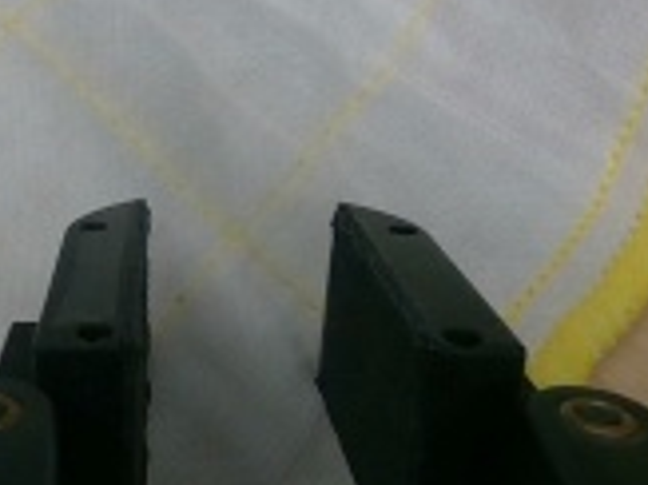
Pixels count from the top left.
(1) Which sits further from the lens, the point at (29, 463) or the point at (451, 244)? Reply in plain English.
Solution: The point at (451, 244) is further.
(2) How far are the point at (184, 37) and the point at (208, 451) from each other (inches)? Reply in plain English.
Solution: About 2.6 inches apart.
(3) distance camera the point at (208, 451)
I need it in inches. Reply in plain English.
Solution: Somewhere near 4.3 inches.
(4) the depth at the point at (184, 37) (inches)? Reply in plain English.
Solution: I'd say 5.4 inches.
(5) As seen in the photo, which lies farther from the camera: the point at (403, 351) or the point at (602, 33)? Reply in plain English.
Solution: The point at (602, 33) lies farther out.
